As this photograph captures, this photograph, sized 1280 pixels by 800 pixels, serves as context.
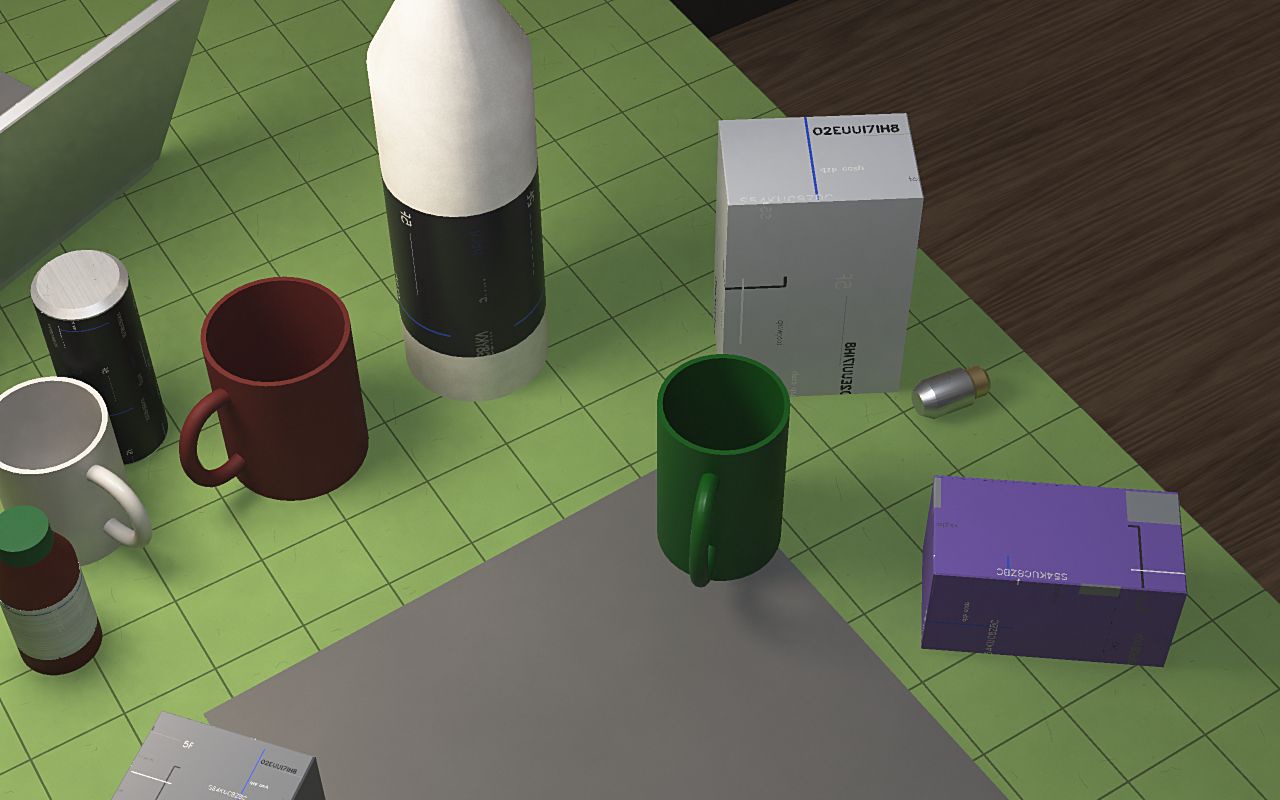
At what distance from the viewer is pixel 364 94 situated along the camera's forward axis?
146.6 centimetres

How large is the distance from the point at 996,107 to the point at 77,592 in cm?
176.8

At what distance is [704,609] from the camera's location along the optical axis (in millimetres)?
1180

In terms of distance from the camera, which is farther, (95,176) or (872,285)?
(95,176)

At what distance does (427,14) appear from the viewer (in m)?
1.09

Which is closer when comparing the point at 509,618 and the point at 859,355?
the point at 509,618

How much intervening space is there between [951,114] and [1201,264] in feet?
1.23

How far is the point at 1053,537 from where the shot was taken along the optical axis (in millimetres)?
1125

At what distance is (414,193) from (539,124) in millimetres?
300

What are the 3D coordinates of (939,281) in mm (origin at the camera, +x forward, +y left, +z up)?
(1345, -189, 75)

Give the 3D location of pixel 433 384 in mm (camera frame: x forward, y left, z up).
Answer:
(1281, 124, 9)

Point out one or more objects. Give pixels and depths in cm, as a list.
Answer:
- mug (78, 485): 115.7 cm

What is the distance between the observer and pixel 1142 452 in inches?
90.29

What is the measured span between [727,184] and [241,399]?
292 millimetres

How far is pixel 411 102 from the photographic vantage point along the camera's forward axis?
3.635 ft

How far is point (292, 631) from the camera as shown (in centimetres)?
117.3

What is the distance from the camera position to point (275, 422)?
3.871 feet

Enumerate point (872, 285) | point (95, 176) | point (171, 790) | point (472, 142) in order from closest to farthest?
point (171, 790), point (472, 142), point (872, 285), point (95, 176)
